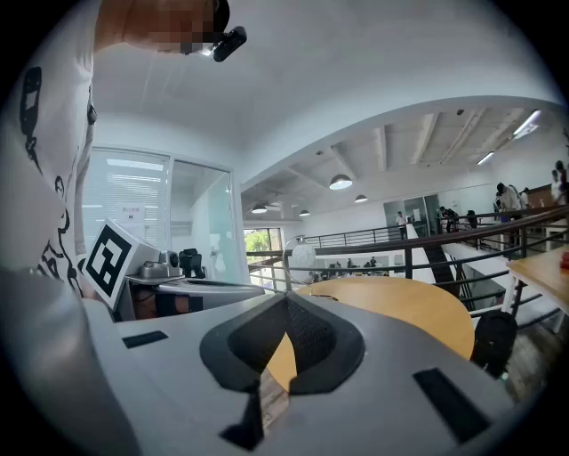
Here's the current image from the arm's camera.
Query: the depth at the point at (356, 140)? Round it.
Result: Depth: 3.4 metres.
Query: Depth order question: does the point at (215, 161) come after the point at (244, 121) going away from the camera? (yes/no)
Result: no
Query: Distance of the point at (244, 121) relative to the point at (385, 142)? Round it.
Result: It's about 4.0 metres.
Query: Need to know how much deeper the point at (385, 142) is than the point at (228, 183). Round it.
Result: Approximately 1.1 metres.
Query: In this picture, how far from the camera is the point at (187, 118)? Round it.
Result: Its depth is about 1.4 metres.
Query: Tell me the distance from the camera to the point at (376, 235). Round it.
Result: It's roughly 5.4 metres from the lens.
